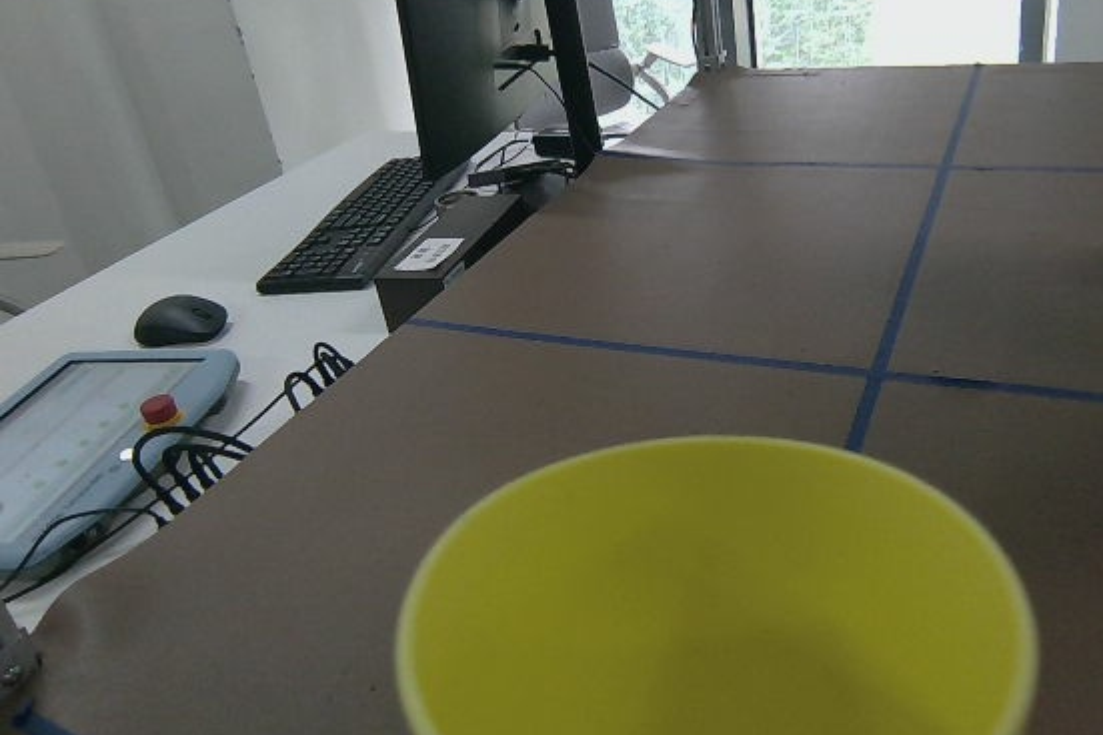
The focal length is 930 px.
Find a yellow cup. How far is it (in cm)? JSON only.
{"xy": [687, 601], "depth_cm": 15.3}
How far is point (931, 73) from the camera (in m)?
1.26
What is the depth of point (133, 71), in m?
2.22
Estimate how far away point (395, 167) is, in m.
1.46
